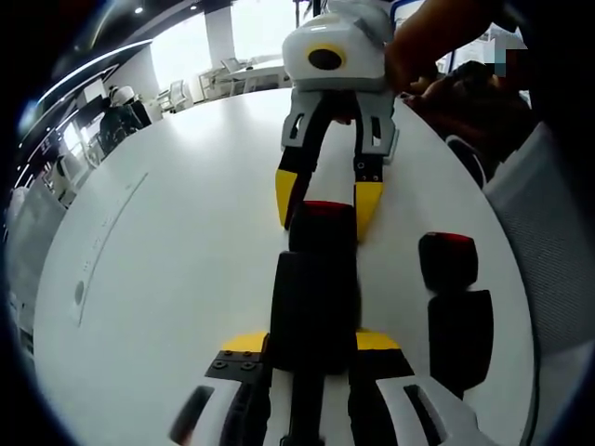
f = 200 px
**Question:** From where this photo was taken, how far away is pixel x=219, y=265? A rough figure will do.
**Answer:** 6 in

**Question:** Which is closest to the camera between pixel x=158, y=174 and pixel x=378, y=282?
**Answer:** pixel x=378, y=282

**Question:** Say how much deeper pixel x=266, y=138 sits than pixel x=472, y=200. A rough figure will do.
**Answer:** 3 in

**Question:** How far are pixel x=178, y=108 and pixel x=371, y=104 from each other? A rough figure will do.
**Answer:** 140 in

